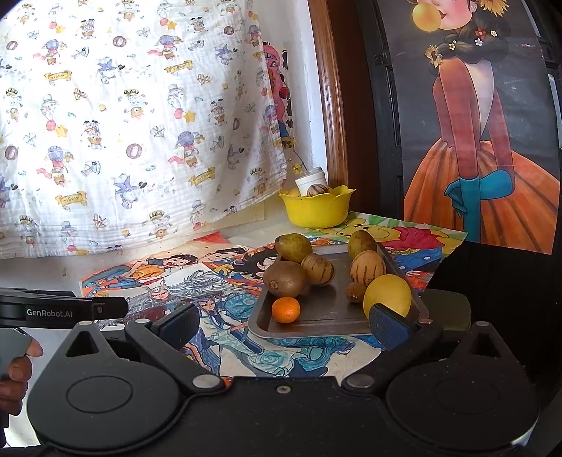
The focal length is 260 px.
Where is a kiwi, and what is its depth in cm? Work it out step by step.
Position in the image: (283, 278)
Endpoints: (262, 278), (306, 279)
Apparent size = √((306 - 262)² + (279 - 278)²) = 44 px
True size ≈ 5.8 cm
Depth = focal length · true size / apparent size = 260 · 5.8 / 44 = 34.3 cm
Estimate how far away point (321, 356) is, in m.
0.233
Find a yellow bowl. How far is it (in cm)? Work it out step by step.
Position in the image: (325, 210)
Endpoints: (286, 211), (348, 205)
Apparent size = √((348 - 286)² + (211 - 205)²) = 62 px
True size ≈ 16.5 cm
Depth = focal length · true size / apparent size = 260 · 16.5 / 62 = 69.2 cm
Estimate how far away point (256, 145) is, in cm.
68.6
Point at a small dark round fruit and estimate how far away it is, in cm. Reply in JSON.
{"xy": [355, 291], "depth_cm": 31.9}
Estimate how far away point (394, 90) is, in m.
0.775
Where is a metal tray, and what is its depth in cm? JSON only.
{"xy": [326, 313], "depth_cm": 31.0}
